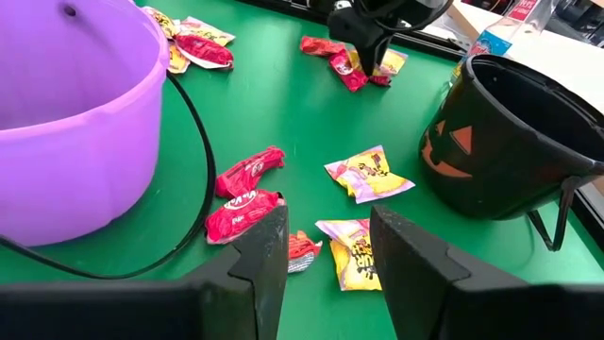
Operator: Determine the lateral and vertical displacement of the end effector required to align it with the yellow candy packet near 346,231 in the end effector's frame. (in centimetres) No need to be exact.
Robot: Move 3 cm to the right and 10 cm down.
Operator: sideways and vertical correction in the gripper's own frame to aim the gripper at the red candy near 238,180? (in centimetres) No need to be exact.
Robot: To center the red candy near 238,180 on the tool axis, the gripper moves 7 cm to the left and 6 cm down.
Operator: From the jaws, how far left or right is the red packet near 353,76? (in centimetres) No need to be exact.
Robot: Approximately 7 cm to the right.
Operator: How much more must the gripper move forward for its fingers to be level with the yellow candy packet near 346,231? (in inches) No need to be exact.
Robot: About 6 in, forward only.
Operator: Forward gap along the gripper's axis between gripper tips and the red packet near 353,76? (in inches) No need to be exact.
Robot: That'd be 16 in.
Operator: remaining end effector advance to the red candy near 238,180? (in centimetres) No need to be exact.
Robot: Approximately 17 cm.
